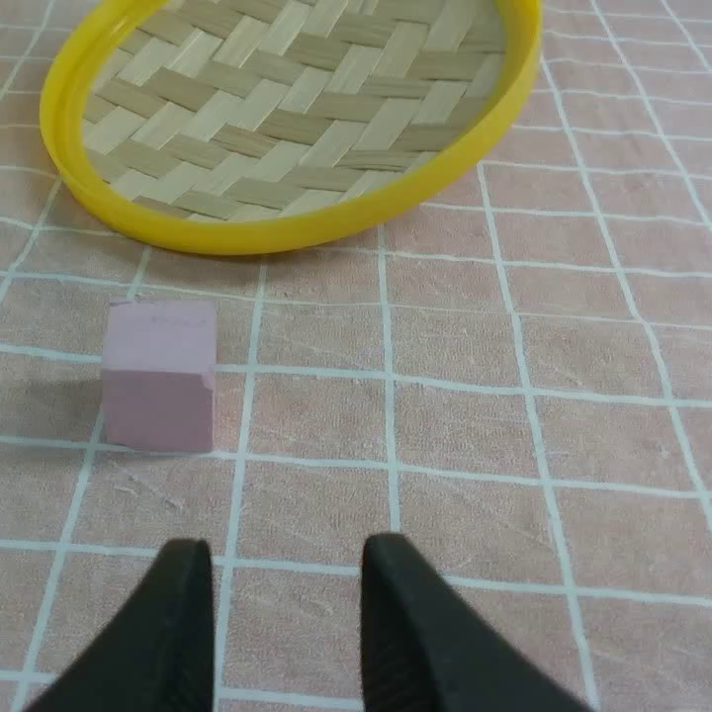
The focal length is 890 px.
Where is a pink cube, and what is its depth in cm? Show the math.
Position in the image: (160, 376)
Opposite edges: (157, 452), (159, 300)
Span in pixels = sqrt((159 - 157)^2 + (452 - 300)^2) = 152 px
Actual span: about 4.8 cm
Distance = focal length * actual span / span in pixels = 890 * 4.8 / 152 = 28.1 cm
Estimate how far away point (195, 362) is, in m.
0.266
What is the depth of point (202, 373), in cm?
26.3
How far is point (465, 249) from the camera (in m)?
0.372
